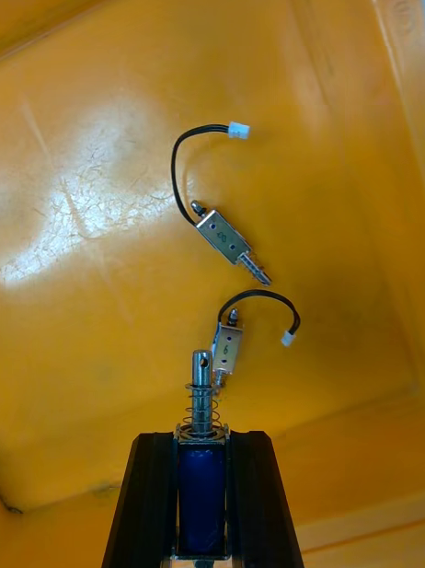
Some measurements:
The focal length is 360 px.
Operator: Of the two, the point at column 330, row 326 and the point at column 418, row 513, which is closest to the camera?
Robot: the point at column 418, row 513
Operator: distance camera the point at column 183, row 322
In millimetres, please.
Robot: 224 millimeters
Operator: How far away does the point at column 112, row 9 sit from the point where this was shot (millimetres)?
Robot: 180 millimeters
Operator: What distance separates the point at column 413, row 299 from the camera (millimetres)?
Robot: 193 millimeters
Operator: How far does the camera sit from the point at column 92, row 215 (millimetres)?
Robot: 209 millimeters
Operator: Estimate depth: the point at column 394, row 523. In millimetres, please.
Robot: 177 millimeters
Operator: Compute the norm of the vector from the point at column 330, row 326 to the point at column 183, row 322. In millimetres, please.
Robot: 89 millimeters
